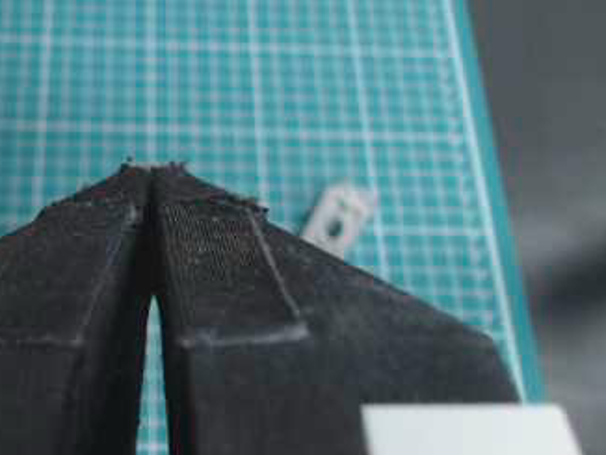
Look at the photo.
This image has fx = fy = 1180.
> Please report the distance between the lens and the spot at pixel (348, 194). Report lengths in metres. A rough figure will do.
0.52 m
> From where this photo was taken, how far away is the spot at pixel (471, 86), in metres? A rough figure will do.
0.56 m
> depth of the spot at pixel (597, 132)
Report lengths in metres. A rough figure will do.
0.56 m
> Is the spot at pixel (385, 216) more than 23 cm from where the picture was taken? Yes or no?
yes
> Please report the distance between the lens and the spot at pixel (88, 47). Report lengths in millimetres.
540 mm
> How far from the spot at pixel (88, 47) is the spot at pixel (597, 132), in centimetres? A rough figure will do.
24 cm
